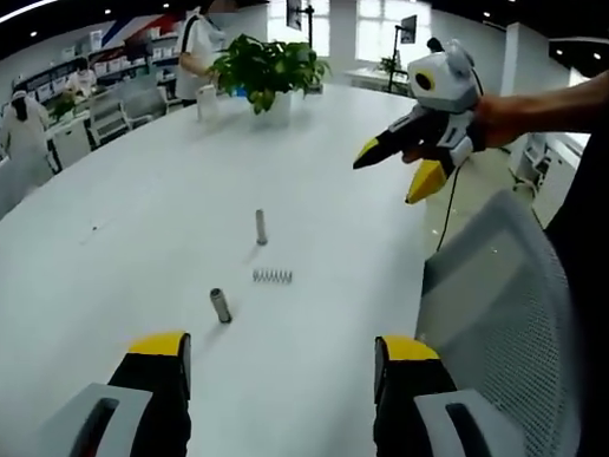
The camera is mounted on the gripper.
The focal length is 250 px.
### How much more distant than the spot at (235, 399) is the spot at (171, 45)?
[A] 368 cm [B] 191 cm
A

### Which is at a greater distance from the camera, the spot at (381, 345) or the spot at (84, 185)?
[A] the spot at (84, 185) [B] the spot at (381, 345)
A

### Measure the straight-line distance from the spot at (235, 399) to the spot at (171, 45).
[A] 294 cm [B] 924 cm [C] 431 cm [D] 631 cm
D

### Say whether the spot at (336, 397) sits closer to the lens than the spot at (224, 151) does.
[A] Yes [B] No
A

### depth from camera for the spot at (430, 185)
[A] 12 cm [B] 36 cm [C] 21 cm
C

